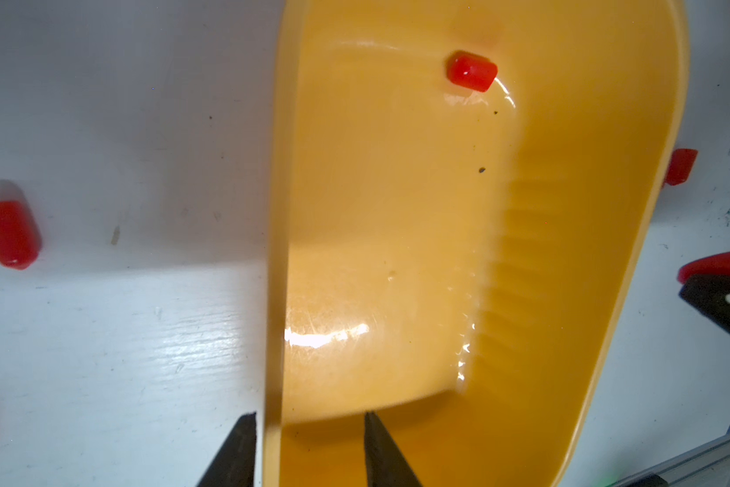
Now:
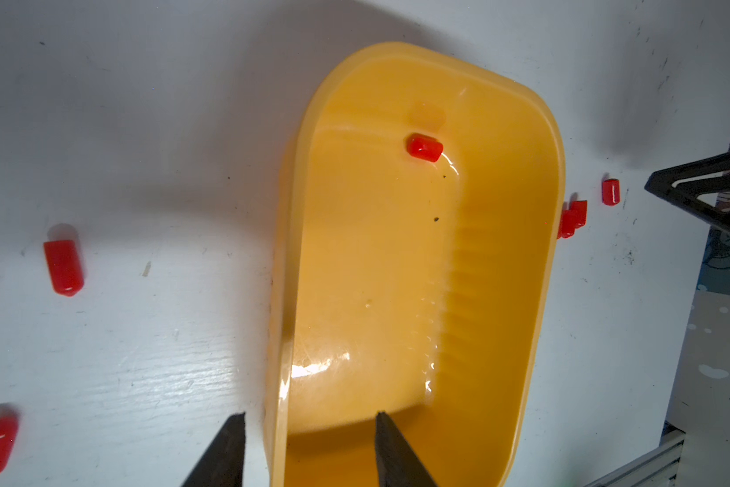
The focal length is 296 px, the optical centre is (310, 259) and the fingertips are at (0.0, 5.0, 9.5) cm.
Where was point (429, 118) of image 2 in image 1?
[481, 28]
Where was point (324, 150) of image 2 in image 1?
[334, 78]
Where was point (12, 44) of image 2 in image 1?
out of view
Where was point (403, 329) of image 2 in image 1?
[433, 305]
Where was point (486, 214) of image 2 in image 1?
[554, 161]
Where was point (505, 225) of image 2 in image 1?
[581, 174]
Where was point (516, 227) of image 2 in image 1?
[598, 177]
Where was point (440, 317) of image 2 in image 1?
[481, 292]
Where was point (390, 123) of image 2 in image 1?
[426, 35]
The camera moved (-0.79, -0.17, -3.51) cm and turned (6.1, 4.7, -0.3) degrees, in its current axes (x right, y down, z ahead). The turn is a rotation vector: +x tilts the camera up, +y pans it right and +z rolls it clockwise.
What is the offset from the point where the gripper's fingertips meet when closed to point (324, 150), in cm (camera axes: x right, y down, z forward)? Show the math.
Match in image 1: (334, 78)
Lens distortion: small
With the camera's turn undone = (334, 78) rotated by (-6.1, -4.7, 0.3) degrees = (310, 119)
Disparity in y = 119 - 150 = -31 px
Pixels from centre = 119 - 259 = -140 px
Depth = (focal length * move down - pixels from centre * move ahead) / disparity = (296 * (-0.17) - (-140) * (-3.51)) / (-31) = (-50.32 - 491.4) / (-31) = -541.72 / (-31) = 17.5 cm
Right of the camera ≈ 0.8 cm
Down from the camera ≈ -6.0 cm
From the fingertips = (right, down, depth) - fingertips = (0.8, -6.0, 17.5) - (0.0, 5.0, 9.5) = (0.8, -11.0, 8.0) cm
Would the fingertips close on that exact spot? no
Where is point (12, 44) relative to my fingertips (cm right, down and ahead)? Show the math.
Match in image 1: out of view, so can't triangulate
Depth ≈ 12.3 cm
Right of the camera ≈ -12.4 cm
Down from the camera ≈ -8.4 cm
From the fingertips = (right, down, depth) - fingertips = (-12.4, -8.4, 12.3) - (0.0, 5.0, 9.5) = (-12.4, -13.4, 2.8) cm
Would the fingertips close on that exact spot? no
